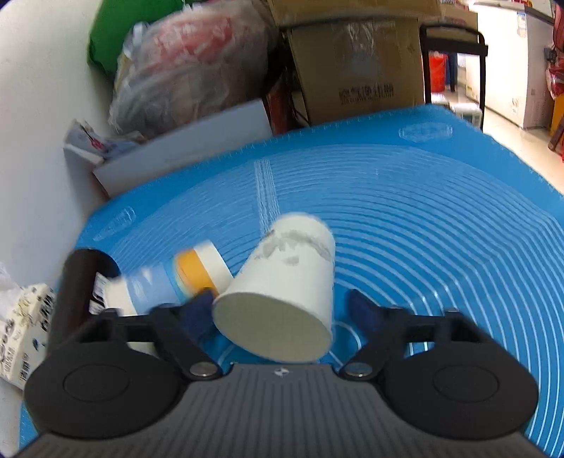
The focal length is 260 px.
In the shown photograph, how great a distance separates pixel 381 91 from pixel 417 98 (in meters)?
0.08

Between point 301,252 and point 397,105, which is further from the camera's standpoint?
point 397,105

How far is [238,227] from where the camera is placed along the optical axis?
0.867 ft

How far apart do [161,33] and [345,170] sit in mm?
425

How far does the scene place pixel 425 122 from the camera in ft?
1.10

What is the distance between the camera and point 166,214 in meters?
0.32

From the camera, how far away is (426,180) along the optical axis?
24.2 cm

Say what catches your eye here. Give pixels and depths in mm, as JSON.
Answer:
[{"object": "white paper cup", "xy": [285, 282], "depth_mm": 117}, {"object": "blue mat", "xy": [423, 218], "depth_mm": 208}]

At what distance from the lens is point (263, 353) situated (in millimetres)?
134

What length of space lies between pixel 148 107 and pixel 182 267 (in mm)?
382

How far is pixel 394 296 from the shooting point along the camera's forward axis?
0.17m

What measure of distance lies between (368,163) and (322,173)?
56 millimetres

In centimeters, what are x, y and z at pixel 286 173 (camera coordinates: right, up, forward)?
(0.4, 6.9, 31.4)

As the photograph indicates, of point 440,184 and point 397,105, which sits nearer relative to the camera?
point 440,184

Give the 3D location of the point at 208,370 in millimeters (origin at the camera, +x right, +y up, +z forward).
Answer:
(-19, -36, 59)

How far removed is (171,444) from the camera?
34 millimetres

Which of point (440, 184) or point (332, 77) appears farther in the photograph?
point (332, 77)

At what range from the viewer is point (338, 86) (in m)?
0.41
